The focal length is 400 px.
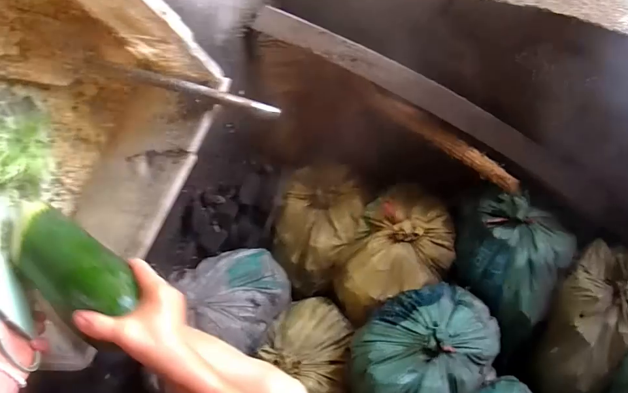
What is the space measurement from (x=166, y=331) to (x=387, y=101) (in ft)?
2.450

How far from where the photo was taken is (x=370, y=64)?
802 millimetres

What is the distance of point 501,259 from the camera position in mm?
845

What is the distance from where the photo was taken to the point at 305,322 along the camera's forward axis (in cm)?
91.5

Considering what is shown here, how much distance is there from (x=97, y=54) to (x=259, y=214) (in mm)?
641

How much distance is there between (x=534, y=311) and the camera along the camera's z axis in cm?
80.2

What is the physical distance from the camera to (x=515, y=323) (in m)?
0.819

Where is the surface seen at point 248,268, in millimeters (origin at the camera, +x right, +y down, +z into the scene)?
(-141, 160, 874)

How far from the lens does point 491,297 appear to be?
0.829m

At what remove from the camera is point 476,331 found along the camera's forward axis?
2.390 ft

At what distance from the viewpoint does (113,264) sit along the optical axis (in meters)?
0.376

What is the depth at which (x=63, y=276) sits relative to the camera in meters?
0.346

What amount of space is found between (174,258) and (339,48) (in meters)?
0.593

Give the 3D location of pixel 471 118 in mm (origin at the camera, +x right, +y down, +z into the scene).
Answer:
(344, -155, 802)

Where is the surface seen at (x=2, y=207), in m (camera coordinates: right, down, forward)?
(-0.401, 0.021, 0.408)
